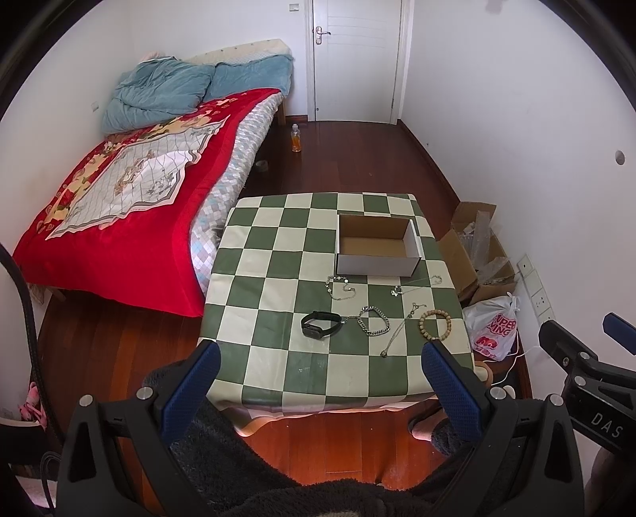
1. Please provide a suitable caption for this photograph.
Two grippers face a checkered table bearing jewellery and an open box in a bedroom.
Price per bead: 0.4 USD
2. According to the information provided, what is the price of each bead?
The price of each bead is 0.4 USD.
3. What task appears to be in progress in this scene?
It appears that the grippers are about to handle the jewellery on the table, possibly to place it in the open box.
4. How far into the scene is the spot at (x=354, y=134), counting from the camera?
195 cm, roughly.
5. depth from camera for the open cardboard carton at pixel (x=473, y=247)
97 cm or so.
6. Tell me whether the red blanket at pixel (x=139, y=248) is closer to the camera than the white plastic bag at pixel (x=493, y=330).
Yes
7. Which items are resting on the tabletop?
An open box, several pieces of jewellery and a black wristband.
